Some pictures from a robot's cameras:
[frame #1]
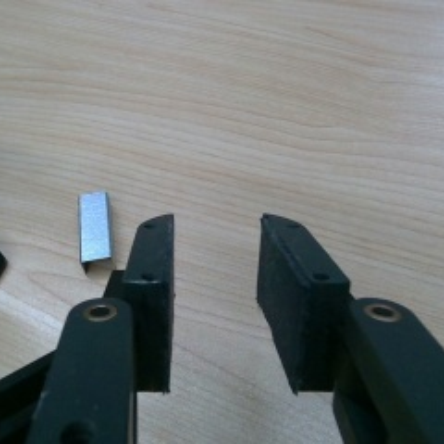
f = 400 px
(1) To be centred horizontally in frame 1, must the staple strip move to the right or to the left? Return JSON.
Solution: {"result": "right"}
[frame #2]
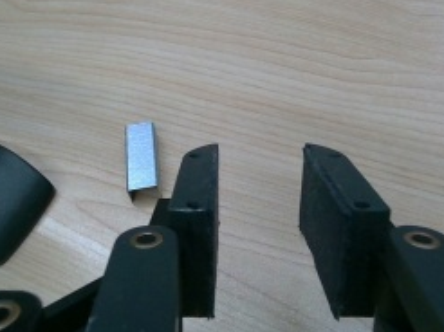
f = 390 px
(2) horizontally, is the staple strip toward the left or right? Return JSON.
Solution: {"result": "left"}
